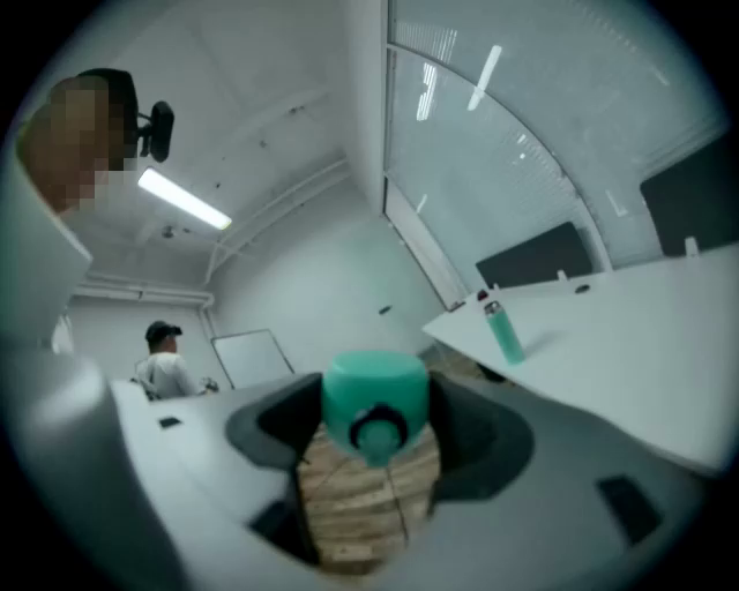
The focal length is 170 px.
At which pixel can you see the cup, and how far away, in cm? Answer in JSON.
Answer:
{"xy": [504, 328], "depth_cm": 43.5}

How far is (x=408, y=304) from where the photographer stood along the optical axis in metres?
2.646

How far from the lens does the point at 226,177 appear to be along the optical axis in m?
1.792

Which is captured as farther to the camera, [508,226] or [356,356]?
[508,226]

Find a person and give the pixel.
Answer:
(169,363)

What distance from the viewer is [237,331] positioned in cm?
295.1

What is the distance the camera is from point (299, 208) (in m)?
3.103

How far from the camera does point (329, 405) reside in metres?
0.077

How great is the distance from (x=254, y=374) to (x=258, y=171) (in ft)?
9.738

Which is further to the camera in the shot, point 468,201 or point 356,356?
point 468,201

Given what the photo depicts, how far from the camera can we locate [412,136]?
3.411 ft

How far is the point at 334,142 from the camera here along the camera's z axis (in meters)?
2.342

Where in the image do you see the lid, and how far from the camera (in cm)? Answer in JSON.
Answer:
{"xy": [373, 404], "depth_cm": 7.0}

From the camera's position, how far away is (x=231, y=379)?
1592mm

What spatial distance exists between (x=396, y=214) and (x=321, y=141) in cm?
171.5

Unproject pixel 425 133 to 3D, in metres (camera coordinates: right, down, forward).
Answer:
(0.365, -1.072, 0.916)

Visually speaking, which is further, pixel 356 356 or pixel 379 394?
pixel 356 356

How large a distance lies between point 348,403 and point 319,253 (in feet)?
10.392

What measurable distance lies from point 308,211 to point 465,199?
9.617 ft

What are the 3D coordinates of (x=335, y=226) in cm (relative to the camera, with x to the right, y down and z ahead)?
(-67.0, -116.8, 304.5)
